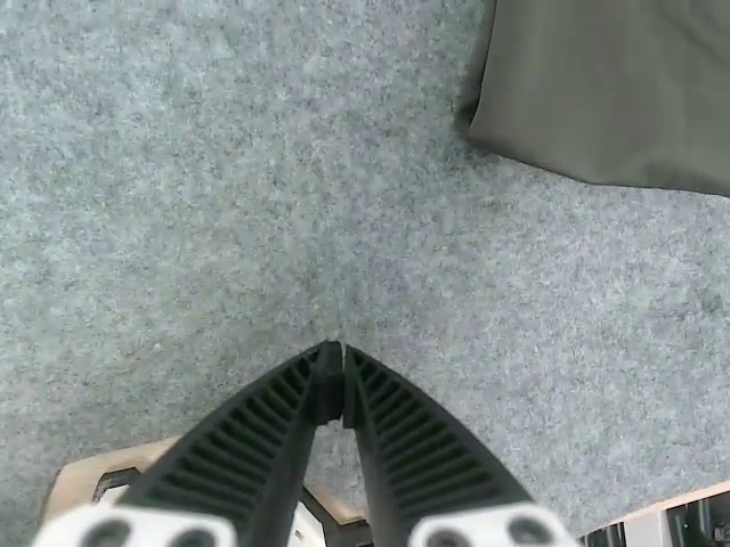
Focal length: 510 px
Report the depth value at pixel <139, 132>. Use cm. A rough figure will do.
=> Depth: 22 cm.
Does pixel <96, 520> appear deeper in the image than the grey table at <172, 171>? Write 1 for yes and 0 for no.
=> 0
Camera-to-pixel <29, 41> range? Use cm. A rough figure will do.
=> Maybe 21 cm.
